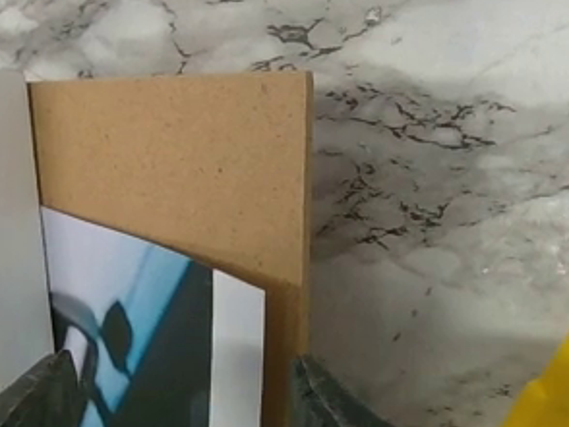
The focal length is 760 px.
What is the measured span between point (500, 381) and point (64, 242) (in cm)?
11.4

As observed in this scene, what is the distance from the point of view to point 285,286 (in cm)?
15.6

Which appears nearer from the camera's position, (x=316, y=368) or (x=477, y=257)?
(x=316, y=368)

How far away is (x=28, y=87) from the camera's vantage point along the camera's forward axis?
0.204 m

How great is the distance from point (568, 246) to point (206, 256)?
0.248 feet

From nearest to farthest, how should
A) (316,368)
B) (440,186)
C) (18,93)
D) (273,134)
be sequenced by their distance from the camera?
(316,368)
(273,134)
(440,186)
(18,93)

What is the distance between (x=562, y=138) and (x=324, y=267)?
6.6 centimetres

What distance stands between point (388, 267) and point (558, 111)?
0.052 m

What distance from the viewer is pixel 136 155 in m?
0.180

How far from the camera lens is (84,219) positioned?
195 mm

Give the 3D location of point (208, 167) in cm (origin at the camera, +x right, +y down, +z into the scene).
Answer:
(-1.7, -1.0, 16.6)

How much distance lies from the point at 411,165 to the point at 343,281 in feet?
0.111

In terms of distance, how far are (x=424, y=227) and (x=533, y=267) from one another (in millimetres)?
27

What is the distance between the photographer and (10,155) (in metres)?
0.198

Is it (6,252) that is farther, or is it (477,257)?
(6,252)

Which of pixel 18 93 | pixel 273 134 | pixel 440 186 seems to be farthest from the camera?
pixel 18 93

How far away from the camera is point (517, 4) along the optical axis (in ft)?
0.551

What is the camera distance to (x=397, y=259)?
0.185 meters

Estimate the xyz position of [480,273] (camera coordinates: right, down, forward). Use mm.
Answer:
(43, 14, 172)

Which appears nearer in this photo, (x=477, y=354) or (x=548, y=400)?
(x=548, y=400)

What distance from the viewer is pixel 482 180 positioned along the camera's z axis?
0.565 ft

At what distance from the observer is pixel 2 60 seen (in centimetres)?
29.3

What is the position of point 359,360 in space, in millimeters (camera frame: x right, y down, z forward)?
(19, 37, 192)
